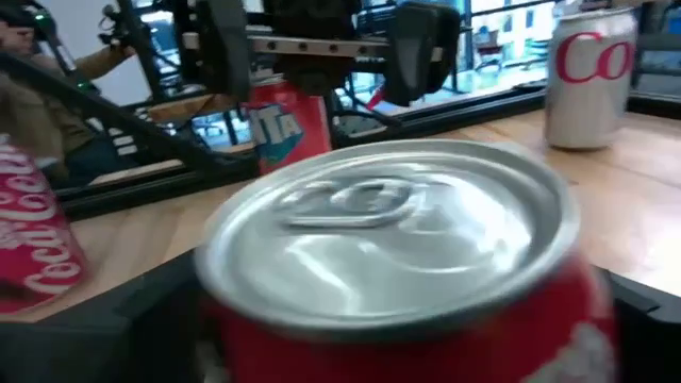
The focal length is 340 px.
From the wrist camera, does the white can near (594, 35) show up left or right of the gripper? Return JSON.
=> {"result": "right"}
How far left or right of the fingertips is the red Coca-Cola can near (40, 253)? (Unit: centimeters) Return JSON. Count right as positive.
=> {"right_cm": -26.9}
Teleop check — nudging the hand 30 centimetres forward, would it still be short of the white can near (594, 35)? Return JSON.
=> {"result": false}
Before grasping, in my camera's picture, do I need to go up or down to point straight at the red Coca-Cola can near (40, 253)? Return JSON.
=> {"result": "down"}
